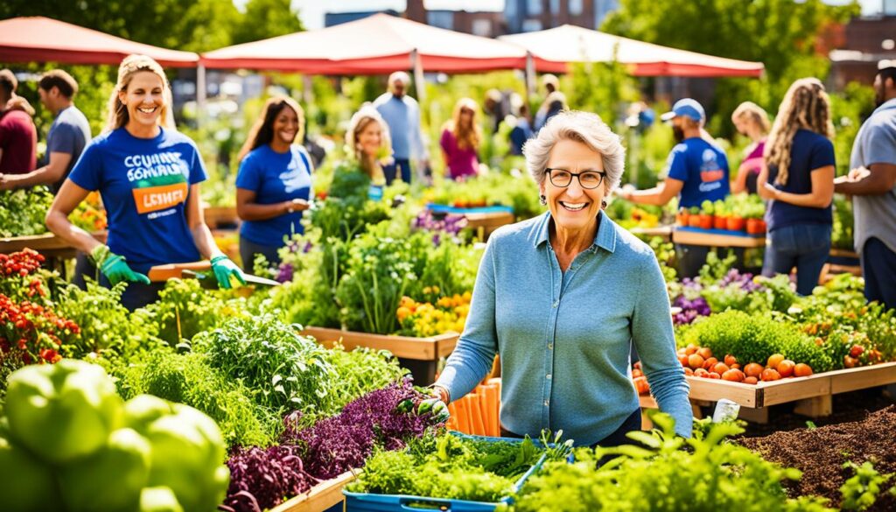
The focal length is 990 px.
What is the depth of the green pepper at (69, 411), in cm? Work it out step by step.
Endpoints: (4, 406), (120, 406)
Real span ≈ 19.6 cm
Apparent span = 120 − 4 = 116 px
Depth = focal length × real span ÷ apparent span = 990 × 19.6 ÷ 116 = 167.3 cm
